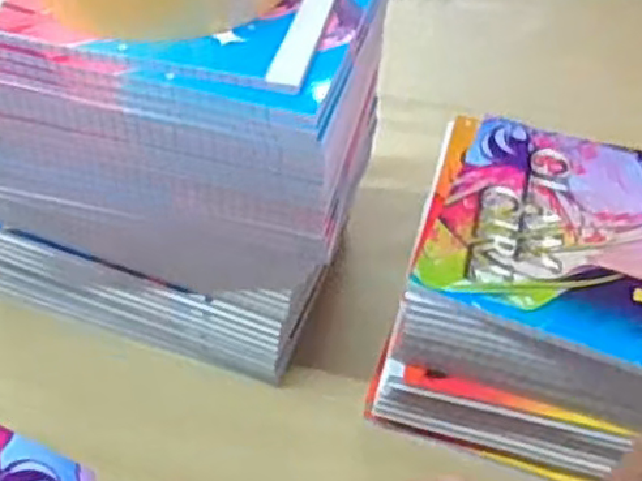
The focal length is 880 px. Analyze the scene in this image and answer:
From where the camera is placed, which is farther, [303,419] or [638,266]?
[303,419]

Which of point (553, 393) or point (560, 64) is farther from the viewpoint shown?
point (560, 64)

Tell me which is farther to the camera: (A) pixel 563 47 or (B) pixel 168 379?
(A) pixel 563 47

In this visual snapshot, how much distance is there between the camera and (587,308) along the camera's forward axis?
440 mm

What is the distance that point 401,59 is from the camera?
835 millimetres

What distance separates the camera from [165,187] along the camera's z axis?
43.5 centimetres

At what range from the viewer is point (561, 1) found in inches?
33.62

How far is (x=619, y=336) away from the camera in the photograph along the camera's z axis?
427mm

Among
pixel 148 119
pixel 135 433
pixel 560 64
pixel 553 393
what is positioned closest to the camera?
pixel 148 119

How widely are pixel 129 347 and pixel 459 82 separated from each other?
16.74 inches

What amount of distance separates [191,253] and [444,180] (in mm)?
150

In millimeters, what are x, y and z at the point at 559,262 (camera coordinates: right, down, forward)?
(119, 10, 462)

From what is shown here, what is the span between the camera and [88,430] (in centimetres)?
51.4

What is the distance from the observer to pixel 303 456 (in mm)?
518

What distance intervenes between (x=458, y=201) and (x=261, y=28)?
15.5 cm

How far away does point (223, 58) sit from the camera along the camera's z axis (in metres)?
0.388

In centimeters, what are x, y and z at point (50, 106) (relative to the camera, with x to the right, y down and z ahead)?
(-12.9, -6.4, 40.6)

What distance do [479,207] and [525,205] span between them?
2.5 cm

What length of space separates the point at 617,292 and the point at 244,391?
0.739 feet

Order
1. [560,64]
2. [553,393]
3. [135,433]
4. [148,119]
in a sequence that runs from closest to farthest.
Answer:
1. [148,119]
2. [553,393]
3. [135,433]
4. [560,64]

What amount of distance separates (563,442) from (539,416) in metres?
0.019

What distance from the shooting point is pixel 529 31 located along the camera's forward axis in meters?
0.839

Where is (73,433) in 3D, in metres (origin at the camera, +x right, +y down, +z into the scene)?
(-0.145, 0.113, 0.510)
